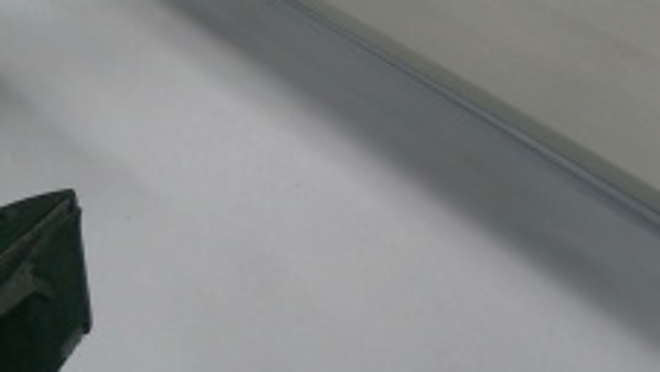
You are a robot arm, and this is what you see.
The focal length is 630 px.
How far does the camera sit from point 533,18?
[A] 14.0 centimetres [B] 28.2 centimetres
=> B
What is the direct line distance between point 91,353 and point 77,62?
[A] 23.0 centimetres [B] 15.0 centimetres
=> B
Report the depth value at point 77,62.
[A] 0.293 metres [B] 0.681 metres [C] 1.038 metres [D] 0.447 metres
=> A
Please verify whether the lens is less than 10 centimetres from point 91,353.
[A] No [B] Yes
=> A
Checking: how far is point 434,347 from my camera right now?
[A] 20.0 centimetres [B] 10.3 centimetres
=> A
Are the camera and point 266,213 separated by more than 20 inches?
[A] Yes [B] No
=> B
